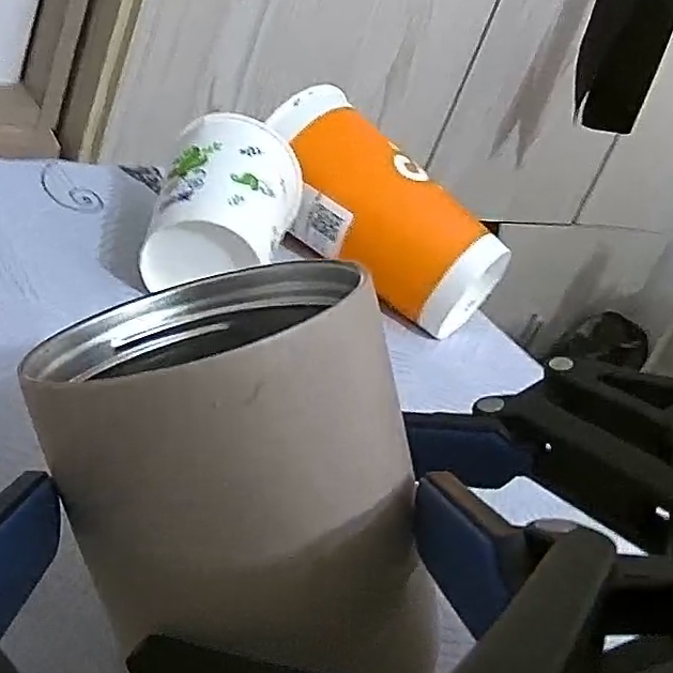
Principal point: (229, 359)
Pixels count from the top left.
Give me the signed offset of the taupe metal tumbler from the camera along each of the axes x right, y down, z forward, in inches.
[-0.1, 0.9, 4.8]
